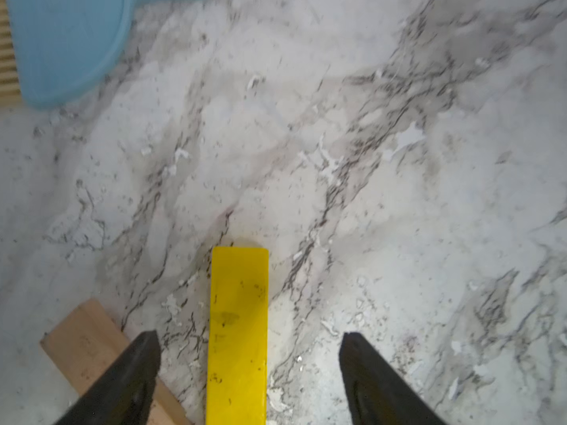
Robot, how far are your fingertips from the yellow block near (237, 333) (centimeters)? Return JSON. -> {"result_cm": 4.5}
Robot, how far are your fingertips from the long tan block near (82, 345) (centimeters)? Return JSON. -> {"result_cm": 8.9}
